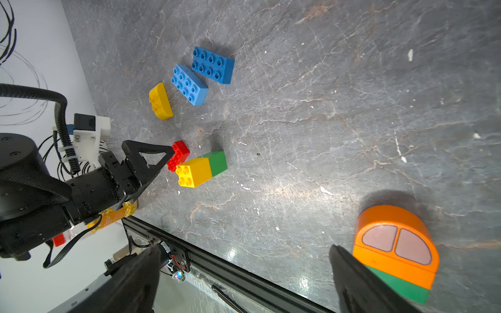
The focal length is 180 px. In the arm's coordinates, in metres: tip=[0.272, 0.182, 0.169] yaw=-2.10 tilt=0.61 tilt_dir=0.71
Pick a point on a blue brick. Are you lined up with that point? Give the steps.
Blue brick: at (213, 65)
Spot straight below the gripper: (316, 167)
Error right in the picture ≈ -0.149 m
Error up in the picture ≈ 0.122 m
Picture right, in the arm's axes = (cos(yaw), sin(yaw)) = (cos(-2.10), sin(-2.10)) = (-0.505, -0.863)
Picture up, in the arm's axes = (-sin(yaw), cos(yaw)) = (0.863, -0.505)
Move = error right × picture right + error up × picture up = -0.149 × (-0.505, -0.863) + 0.122 × (0.863, -0.505) = (0.181, 0.067) m
Target = tip + move = (0.272, 0.182) + (0.181, 0.067) = (0.453, 0.249) m
Length of the move = √(0.181² + 0.067²) = 0.193 m
Lined up (within 0.02 m)? 0.193 ≥ 0.02, so no
